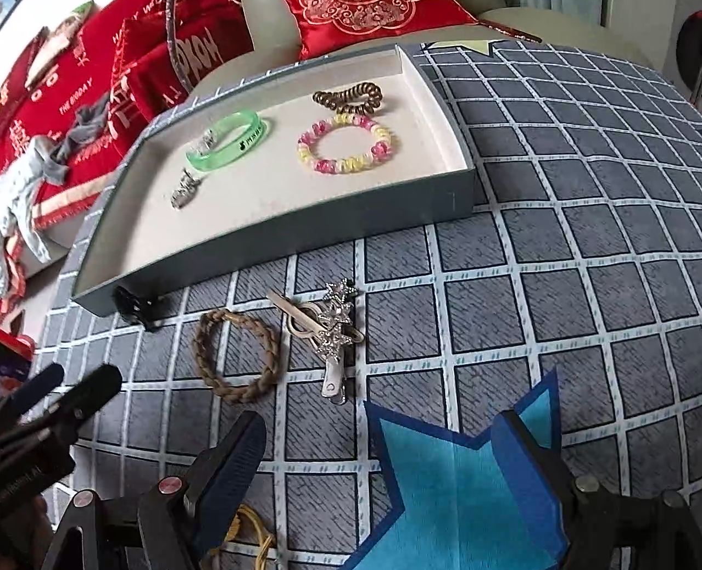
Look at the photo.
Find the distance between the point at x=272, y=398 and the camera.
(a) 1.9 inches (b) 6.1 inches (c) 3.4 inches
b
How distant is the point at x=293, y=224 from the point at x=506, y=323?
(a) 4.6 inches (b) 10.0 inches
a
Find the distance between the point at x=124, y=309 and the camera.
(a) 7.6 inches (b) 16.5 inches (c) 3.5 inches (d) 1.6 inches
a
Straight-line distance, the point at x=124, y=309 to the point at x=523, y=178?
(a) 6.0 inches (b) 10.8 inches (c) 19.5 inches (d) 35.1 inches
b
